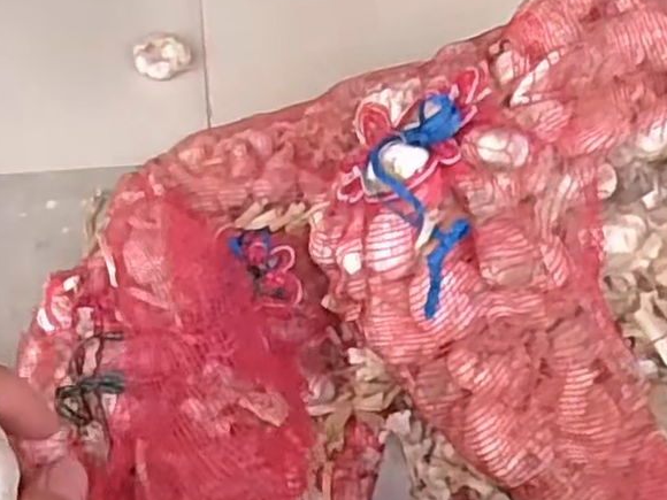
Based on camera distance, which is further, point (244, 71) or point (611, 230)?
point (244, 71)

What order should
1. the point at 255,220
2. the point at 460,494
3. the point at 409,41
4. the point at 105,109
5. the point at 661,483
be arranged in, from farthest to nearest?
the point at 409,41, the point at 105,109, the point at 255,220, the point at 460,494, the point at 661,483

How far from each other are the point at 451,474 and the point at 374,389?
3.51 inches

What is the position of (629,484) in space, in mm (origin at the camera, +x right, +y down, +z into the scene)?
(200, 160, 596)

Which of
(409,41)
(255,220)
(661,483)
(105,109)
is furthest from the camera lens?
(409,41)

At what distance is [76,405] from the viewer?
676 millimetres

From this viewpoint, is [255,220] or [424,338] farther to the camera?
[255,220]

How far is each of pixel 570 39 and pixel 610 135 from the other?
0.078 metres

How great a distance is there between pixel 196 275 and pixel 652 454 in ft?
1.185

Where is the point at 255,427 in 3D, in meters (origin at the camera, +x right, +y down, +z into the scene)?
(-0.064, 0.146, 0.688)

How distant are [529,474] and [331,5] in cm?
62.6

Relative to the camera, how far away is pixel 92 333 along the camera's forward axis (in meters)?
0.727

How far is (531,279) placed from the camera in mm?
581

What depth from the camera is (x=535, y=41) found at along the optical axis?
0.646 m

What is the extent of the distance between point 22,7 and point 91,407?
1.718 feet

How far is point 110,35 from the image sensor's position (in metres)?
0.939

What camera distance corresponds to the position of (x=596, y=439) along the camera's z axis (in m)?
0.578

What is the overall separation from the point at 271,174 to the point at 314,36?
0.794 ft

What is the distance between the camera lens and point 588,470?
0.594 meters

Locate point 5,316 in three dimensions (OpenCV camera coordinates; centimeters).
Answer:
(-31.3, 6.4, 77.5)

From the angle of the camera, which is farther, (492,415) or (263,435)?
(263,435)

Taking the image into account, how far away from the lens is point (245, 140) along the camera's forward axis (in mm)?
831

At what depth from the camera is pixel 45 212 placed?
2.745 feet
